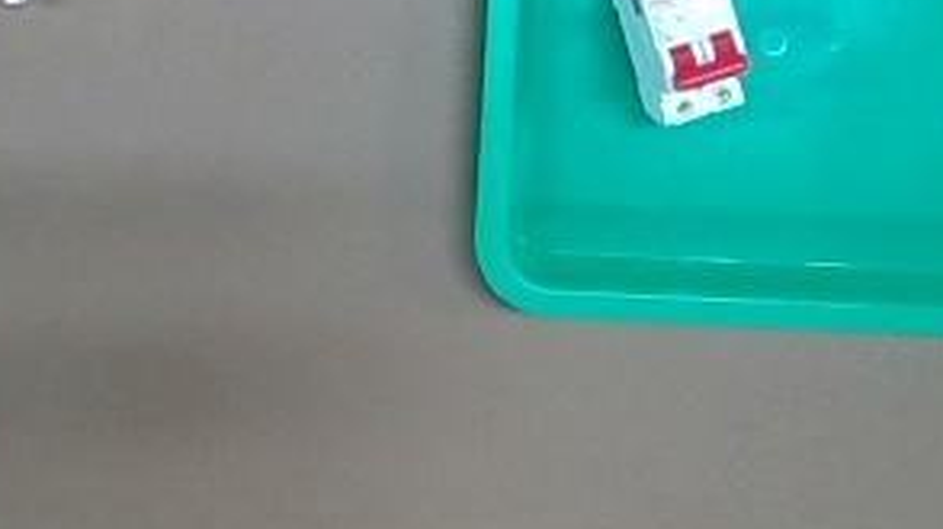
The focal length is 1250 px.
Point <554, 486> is 0.0 centimetres above the table.
